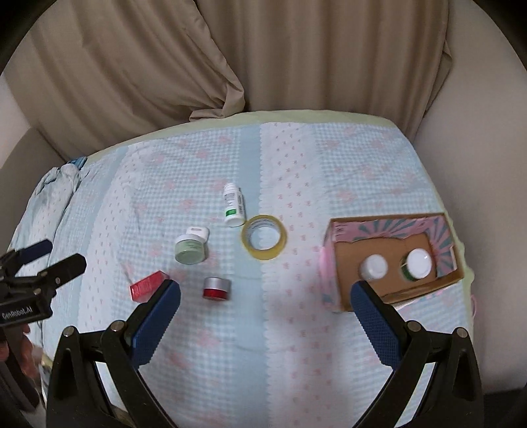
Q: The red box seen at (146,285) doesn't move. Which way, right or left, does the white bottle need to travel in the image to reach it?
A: Left
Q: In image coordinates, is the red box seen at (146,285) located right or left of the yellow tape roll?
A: Left
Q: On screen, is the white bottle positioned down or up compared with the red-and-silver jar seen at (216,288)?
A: Up
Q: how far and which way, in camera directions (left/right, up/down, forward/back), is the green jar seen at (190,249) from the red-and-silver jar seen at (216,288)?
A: 6.2 cm left, 7.2 cm up, 3.4 cm forward
